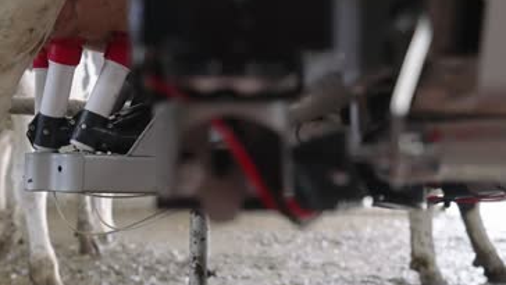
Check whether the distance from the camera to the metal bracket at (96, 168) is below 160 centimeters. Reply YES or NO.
NO.
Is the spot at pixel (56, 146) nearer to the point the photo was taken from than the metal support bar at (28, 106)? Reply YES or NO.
YES.
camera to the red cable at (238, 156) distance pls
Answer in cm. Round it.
163
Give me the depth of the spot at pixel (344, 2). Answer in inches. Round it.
63
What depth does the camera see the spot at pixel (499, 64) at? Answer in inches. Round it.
62
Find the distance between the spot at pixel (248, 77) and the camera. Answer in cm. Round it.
157
